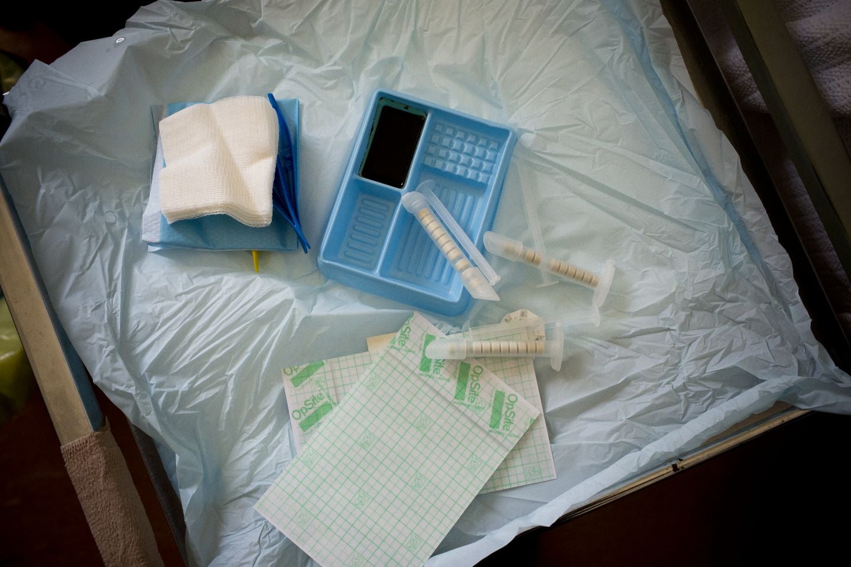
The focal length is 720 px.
**i need the depth for the spot at (229,139)
In cm, please.**
59.8

**Find the distance between the blue plastic tray and the camera. In cm, please.**
62.0

**So how far is the tray compartment located at (363,224) from the clear plastic syringe located at (499,348)? In cm, please.**
16.4

**Camera-to-tray compartment located at (363,224) range? In cm, please.**
64.2

**Tell me the distance between the camera and the clear plastic syringe located at (499,348). In cm, please.**
60.9

